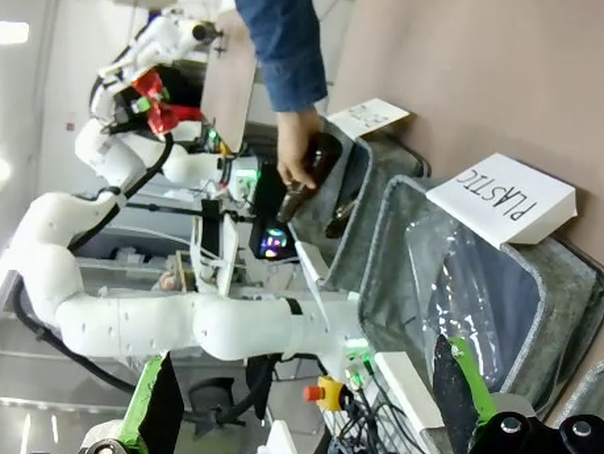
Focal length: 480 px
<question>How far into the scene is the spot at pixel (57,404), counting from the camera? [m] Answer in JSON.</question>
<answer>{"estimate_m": 2.890}</answer>
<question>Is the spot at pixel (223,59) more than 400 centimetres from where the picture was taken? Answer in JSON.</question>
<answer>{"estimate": false}</answer>
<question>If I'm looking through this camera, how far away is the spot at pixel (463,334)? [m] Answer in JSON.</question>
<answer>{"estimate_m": 0.550}</answer>
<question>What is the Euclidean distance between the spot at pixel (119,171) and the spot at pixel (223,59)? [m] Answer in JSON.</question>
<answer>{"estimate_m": 1.416}</answer>
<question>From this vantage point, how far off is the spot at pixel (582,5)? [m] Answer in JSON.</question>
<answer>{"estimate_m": 0.407}</answer>
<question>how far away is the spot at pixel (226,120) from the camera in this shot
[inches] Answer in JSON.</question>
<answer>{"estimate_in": 80.7}</answer>
